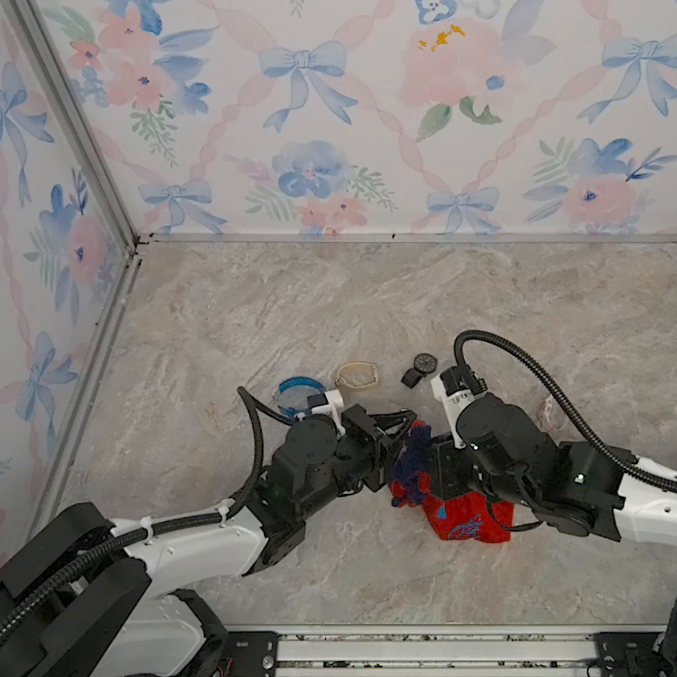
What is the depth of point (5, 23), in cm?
87.7
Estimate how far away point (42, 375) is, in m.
0.969
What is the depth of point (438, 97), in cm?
103.9
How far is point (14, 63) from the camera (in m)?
0.898
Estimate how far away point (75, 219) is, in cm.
108.6
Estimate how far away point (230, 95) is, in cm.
103.0
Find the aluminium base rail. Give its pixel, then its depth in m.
(367, 665), 0.771 m
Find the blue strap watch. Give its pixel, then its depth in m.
(294, 397), 1.007 m
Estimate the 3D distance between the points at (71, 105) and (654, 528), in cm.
104.3
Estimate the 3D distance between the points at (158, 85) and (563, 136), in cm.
71.5
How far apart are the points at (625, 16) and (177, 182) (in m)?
0.837
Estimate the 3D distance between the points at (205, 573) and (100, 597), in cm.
12.9
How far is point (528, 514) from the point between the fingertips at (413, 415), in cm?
24.3
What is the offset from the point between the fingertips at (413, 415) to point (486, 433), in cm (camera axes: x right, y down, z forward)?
5.7, -2.8, -23.8
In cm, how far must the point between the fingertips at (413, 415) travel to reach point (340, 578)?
24.9
